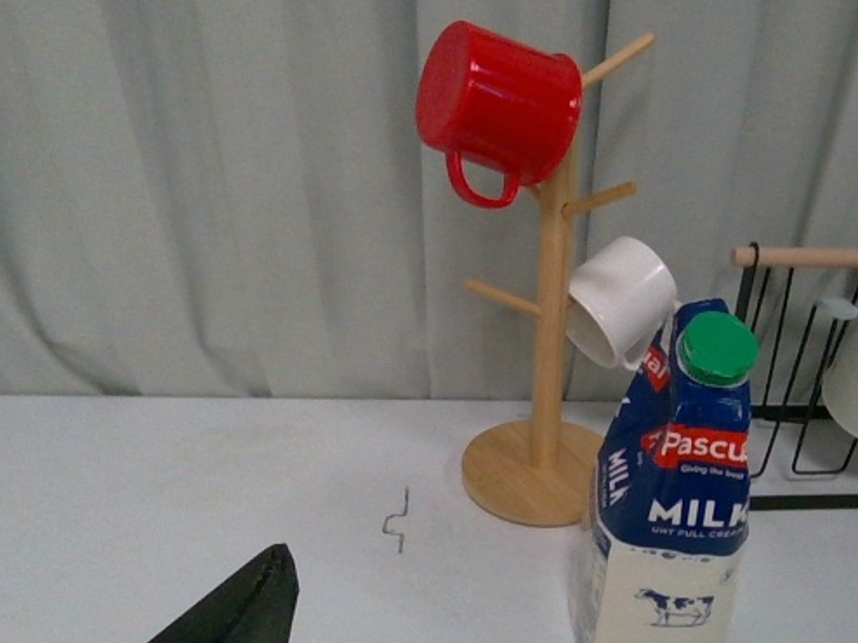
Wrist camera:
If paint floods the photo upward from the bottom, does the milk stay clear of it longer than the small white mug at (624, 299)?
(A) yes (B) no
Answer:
(B) no
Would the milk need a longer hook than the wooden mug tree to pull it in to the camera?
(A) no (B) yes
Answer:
(A) no
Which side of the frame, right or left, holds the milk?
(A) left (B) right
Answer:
(B) right
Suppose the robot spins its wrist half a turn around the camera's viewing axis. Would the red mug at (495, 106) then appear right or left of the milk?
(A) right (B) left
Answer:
(A) right
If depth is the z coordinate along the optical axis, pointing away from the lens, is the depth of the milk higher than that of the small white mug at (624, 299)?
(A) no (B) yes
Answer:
(A) no
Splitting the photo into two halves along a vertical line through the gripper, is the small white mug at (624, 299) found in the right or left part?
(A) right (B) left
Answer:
(A) right
